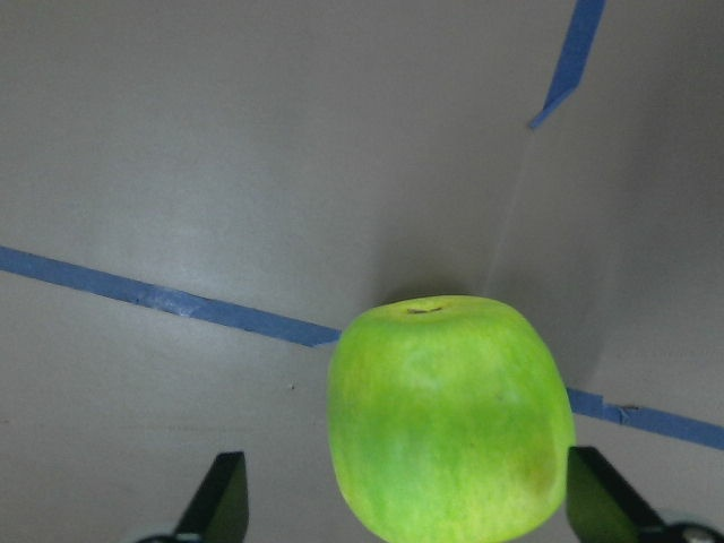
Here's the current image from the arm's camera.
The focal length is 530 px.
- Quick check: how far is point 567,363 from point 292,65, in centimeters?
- 15.8 cm
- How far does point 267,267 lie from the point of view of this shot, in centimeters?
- 21.0 cm
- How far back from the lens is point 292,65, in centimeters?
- 19.5 cm
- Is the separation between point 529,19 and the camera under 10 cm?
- no
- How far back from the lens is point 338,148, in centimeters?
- 20.0 cm
